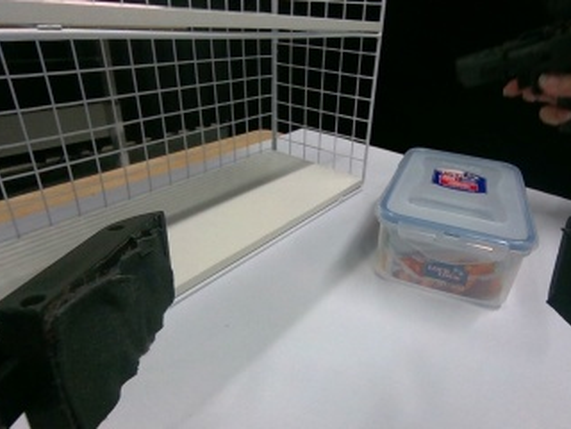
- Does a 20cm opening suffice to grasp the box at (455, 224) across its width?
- Yep
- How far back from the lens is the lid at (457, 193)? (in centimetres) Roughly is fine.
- 35cm, roughly.
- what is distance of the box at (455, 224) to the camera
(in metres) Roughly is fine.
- It's roughly 0.30m from the lens.
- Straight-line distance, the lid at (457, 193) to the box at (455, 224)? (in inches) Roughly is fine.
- ~2in
